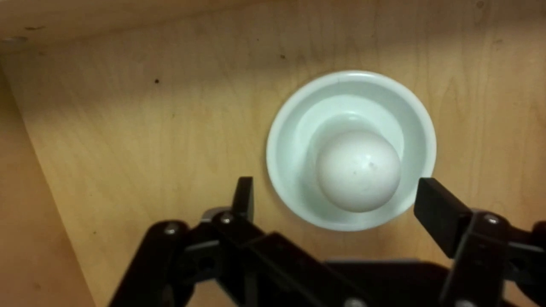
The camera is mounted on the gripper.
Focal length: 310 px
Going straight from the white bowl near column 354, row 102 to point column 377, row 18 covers 51 mm.
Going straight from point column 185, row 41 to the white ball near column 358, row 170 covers 132 mm.
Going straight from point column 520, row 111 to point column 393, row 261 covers 162 mm.
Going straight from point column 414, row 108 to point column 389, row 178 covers 55 mm.
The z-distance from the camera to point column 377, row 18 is 185 mm.
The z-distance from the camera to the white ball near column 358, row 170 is 149 mm.
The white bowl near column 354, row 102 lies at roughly 193 mm from the camera.
